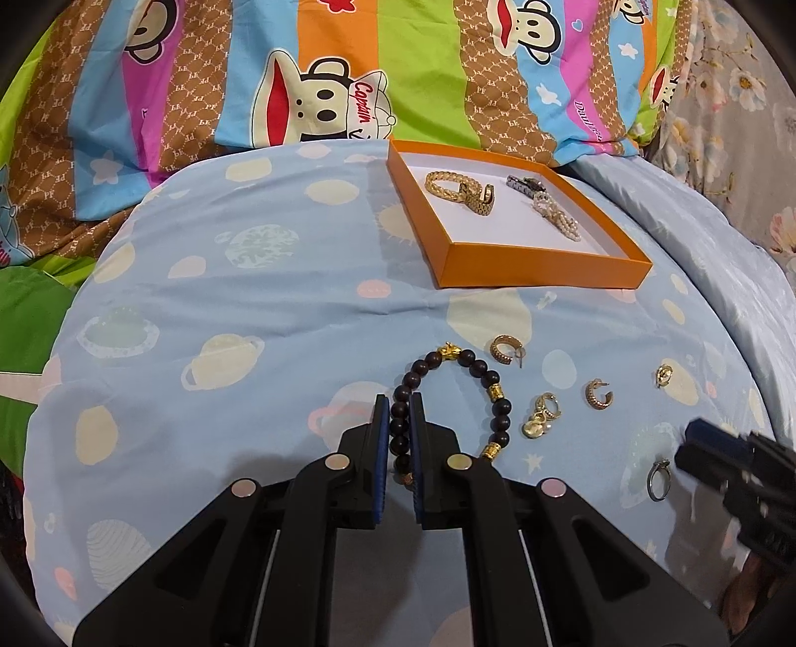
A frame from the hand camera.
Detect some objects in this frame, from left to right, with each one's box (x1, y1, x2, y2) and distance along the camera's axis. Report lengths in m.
1. orange box: [388, 140, 652, 289], 0.163 m
2. black bead bracelet: [389, 342, 511, 485], 0.123 m
3. gold bracelet: [425, 171, 494, 216], 0.255 m
4. small gold ring: [425, 171, 482, 203], 0.286 m
5. small gold ring: [490, 335, 526, 368], 0.156 m
6. gold hoop earring: [522, 392, 562, 439], 0.129 m
7. small gold ring: [535, 392, 562, 421], 0.136 m
8. small gold ring: [585, 379, 613, 410], 0.139 m

